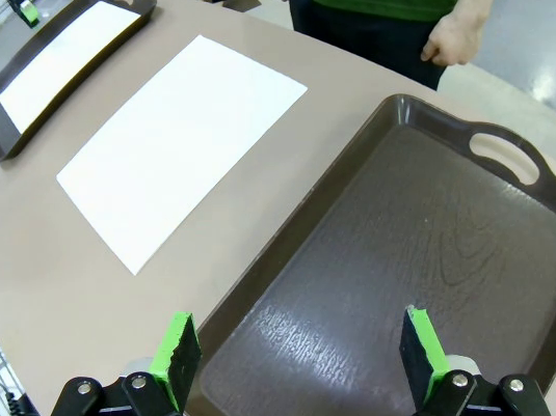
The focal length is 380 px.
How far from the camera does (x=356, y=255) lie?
340 mm

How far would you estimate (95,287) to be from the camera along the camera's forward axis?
38.5 cm

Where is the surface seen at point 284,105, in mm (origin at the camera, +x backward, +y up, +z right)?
(-437, 123, 7)

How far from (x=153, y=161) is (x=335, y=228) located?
0.236 metres

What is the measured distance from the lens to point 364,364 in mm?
298

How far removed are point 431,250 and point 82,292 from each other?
37.8 centimetres

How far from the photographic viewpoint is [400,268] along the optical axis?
327 millimetres

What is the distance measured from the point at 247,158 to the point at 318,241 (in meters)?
0.128

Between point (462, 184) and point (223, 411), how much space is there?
1.042 feet

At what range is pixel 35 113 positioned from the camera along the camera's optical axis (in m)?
0.540

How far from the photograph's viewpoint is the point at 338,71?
447 mm

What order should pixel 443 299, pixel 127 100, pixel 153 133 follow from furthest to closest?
pixel 127 100 > pixel 153 133 > pixel 443 299

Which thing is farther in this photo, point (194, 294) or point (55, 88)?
point (55, 88)

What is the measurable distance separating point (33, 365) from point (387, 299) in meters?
0.412

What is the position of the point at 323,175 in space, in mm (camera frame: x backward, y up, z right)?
(-354, 31, 43)

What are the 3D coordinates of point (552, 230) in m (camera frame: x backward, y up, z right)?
(-0.307, -0.024, 0.276)

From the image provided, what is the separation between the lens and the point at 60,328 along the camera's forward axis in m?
0.372

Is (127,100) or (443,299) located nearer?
(443,299)

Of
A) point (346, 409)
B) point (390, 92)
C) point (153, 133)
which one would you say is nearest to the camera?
point (346, 409)

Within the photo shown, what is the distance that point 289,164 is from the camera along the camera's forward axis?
0.401 m

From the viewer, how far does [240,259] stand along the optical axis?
36.7cm

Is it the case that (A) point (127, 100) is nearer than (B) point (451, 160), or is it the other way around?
(B) point (451, 160)

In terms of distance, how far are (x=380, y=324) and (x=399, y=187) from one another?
13.7 centimetres
